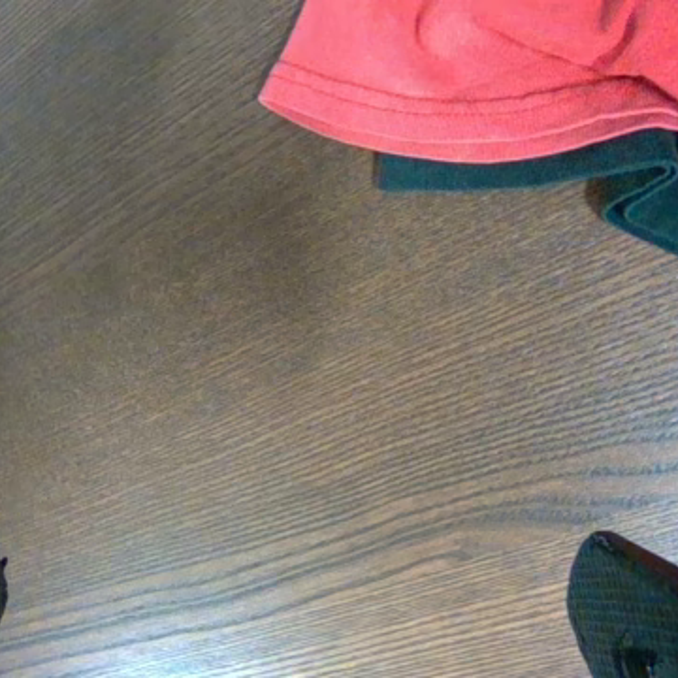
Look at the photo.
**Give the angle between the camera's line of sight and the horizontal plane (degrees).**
About 73°.

